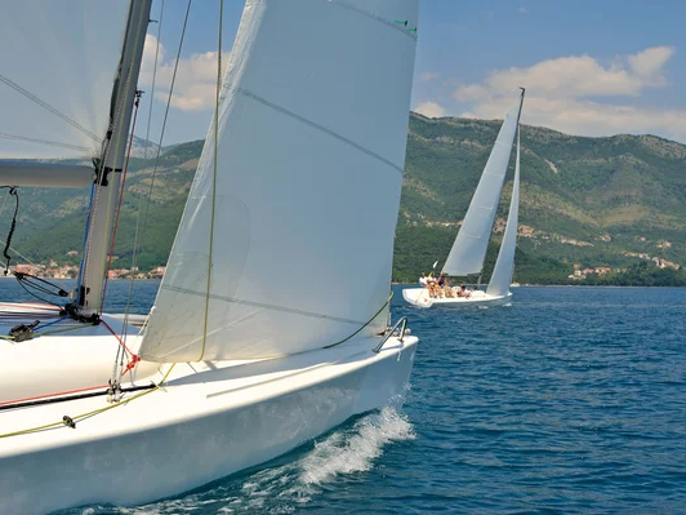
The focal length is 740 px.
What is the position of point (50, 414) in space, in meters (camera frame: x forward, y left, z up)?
(5.37, 2.14, -1.15)

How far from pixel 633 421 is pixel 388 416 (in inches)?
167

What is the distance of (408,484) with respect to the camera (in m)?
7.16

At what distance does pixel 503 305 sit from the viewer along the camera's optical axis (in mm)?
42842

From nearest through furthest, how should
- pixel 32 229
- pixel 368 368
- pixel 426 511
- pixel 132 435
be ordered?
pixel 132 435, pixel 426 511, pixel 368 368, pixel 32 229

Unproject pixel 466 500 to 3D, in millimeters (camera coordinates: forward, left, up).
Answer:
(6981, -1160, -2285)

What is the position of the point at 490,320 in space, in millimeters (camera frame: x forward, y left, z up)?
(30419, -6059, -2595)

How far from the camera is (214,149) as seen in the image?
6254mm

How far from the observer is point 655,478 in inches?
317

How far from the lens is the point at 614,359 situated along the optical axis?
18.5 metres

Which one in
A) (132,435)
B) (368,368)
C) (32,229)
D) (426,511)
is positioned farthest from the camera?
(32,229)

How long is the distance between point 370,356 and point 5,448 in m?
4.11

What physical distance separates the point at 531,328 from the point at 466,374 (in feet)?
44.5

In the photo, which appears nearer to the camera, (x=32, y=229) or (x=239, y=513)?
(x=239, y=513)

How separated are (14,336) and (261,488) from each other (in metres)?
2.60

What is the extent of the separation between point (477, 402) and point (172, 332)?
678cm

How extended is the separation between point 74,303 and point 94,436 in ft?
13.3

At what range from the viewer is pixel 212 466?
586 cm

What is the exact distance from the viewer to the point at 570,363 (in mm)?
17434

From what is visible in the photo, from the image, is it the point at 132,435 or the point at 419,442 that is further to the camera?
the point at 419,442

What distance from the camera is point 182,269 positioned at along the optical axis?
6.25 metres

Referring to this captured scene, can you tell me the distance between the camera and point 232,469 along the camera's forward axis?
6.09m

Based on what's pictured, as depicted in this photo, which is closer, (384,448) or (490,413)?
(384,448)
